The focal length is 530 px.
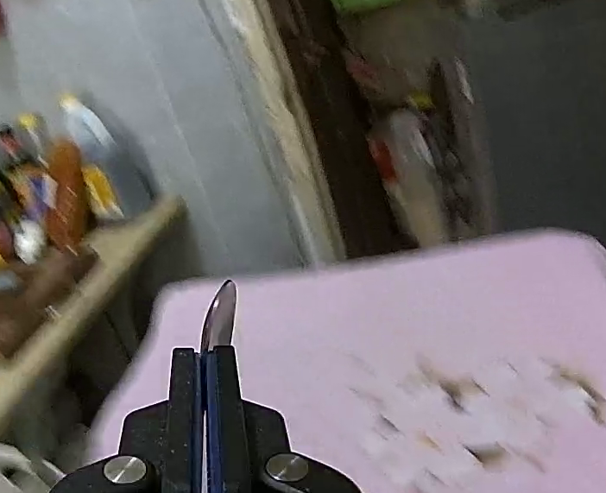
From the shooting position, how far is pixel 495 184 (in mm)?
1218

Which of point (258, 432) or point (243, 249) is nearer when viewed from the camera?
point (258, 432)

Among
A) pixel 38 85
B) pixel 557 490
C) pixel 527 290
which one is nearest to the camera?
pixel 557 490

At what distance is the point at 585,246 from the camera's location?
1.579 ft

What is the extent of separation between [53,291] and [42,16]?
1.714 ft

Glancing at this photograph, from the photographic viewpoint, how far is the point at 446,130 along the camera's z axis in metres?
1.773

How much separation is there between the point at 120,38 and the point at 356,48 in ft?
4.285

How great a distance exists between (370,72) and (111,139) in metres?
1.274

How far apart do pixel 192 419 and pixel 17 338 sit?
62.3cm

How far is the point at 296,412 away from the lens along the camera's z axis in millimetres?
425

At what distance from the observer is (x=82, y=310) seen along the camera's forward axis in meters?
0.677

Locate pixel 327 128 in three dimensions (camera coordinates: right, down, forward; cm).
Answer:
(8.3, -36.4, 162.8)

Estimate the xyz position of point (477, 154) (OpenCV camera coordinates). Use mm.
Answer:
(478, -237, 1366)

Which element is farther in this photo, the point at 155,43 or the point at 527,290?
the point at 155,43

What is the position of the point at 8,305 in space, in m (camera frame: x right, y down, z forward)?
(-0.420, 0.089, 0.678)

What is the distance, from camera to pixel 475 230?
5.855ft

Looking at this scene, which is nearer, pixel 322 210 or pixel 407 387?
pixel 407 387

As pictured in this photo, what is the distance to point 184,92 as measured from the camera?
867 mm

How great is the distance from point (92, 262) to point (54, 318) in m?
0.133

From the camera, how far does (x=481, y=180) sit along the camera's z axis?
1.401 m

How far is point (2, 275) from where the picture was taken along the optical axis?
77.0 cm

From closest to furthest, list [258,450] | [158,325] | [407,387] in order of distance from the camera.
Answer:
[258,450]
[407,387]
[158,325]

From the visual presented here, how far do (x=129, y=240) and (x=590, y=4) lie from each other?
43.18 inches
